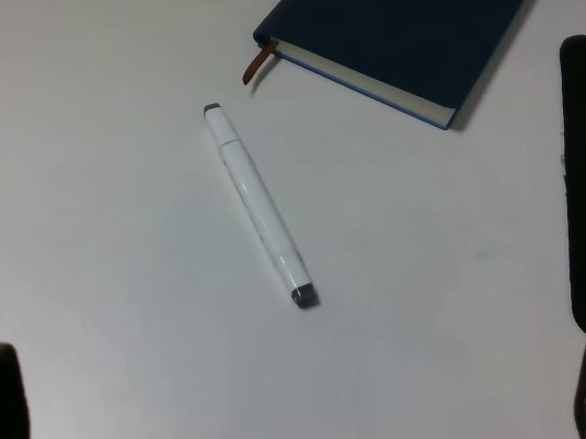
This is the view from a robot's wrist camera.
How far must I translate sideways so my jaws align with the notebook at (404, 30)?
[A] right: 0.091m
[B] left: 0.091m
[A] right: 0.091m
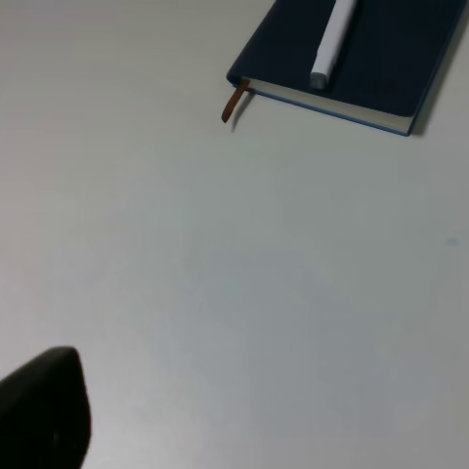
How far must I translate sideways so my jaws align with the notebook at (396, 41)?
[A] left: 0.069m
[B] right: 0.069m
[B] right: 0.069m
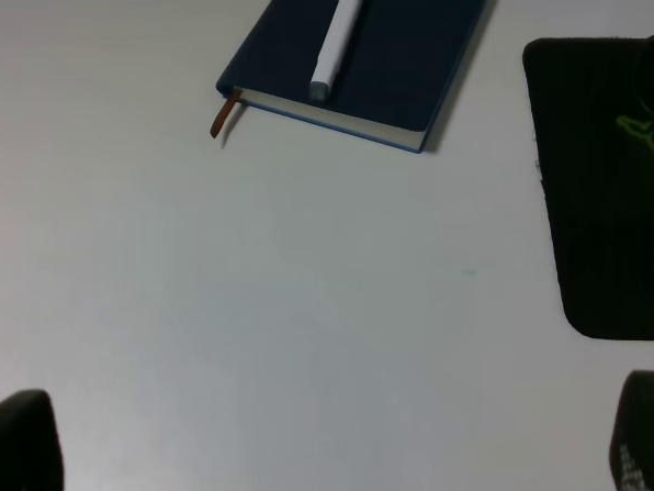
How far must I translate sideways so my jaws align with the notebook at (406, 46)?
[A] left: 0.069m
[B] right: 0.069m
[B] right: 0.069m
